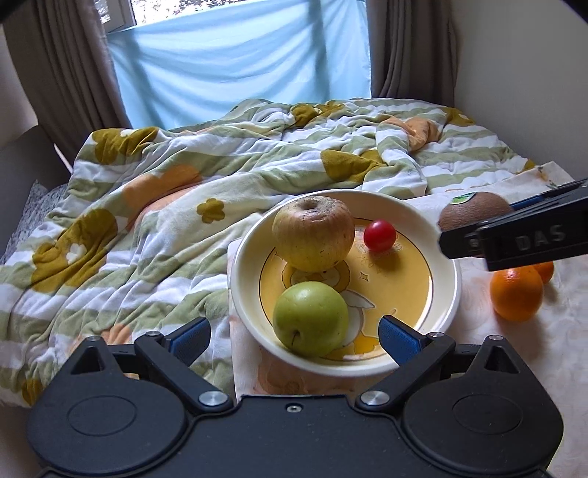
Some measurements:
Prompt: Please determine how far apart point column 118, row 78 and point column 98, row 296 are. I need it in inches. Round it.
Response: roughly 45 inches

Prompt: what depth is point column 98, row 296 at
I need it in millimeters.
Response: roughly 505 millimeters

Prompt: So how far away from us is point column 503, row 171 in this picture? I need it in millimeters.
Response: roughly 561 millimeters

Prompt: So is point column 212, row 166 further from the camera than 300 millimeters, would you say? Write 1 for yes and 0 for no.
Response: 1

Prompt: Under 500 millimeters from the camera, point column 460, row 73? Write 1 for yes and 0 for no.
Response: 0

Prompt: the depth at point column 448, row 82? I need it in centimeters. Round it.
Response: roughly 103 centimeters

